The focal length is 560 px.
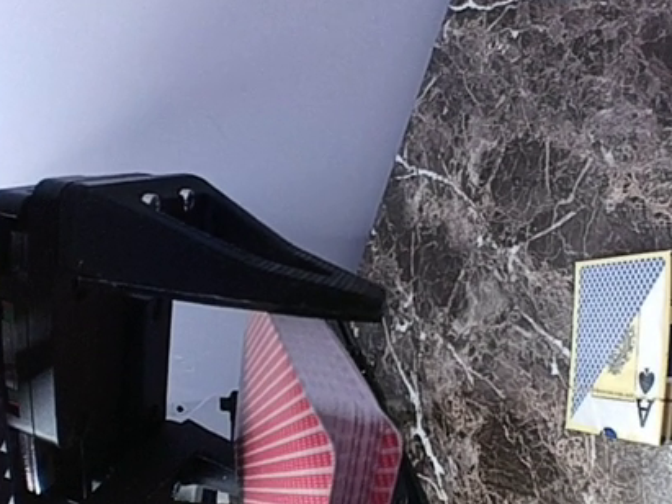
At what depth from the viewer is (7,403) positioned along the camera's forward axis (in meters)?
0.13

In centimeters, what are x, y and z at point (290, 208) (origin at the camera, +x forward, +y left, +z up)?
(61.0, 5.0, 4.7)

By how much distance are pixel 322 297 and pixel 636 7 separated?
0.28 metres

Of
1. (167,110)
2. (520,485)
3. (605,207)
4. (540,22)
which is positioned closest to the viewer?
(605,207)

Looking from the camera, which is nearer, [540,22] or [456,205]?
[540,22]

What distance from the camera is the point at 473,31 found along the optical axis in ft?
1.48

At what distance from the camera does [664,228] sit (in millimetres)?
251

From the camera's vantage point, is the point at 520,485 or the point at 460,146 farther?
the point at 460,146

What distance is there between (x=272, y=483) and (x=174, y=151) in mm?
481

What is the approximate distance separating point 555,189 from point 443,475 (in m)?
0.23

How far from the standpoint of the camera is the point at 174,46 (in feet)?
1.64

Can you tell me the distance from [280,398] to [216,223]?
6.9 centimetres

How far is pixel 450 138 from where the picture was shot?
468 mm

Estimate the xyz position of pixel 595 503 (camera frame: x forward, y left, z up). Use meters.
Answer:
(0.261, -0.142, -0.135)

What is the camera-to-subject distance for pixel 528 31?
377 mm

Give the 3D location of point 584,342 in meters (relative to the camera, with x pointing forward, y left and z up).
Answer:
(0.269, -0.129, -0.045)

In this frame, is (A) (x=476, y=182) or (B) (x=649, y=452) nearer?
(B) (x=649, y=452)

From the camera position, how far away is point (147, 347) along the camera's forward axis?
176mm

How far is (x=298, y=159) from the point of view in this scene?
0.58 metres

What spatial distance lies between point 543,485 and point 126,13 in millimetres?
515

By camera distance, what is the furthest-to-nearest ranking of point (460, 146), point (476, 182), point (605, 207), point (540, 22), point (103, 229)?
1. point (460, 146)
2. point (476, 182)
3. point (540, 22)
4. point (605, 207)
5. point (103, 229)

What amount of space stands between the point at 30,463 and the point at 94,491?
2.1 centimetres

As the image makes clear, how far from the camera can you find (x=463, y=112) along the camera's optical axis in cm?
45.4
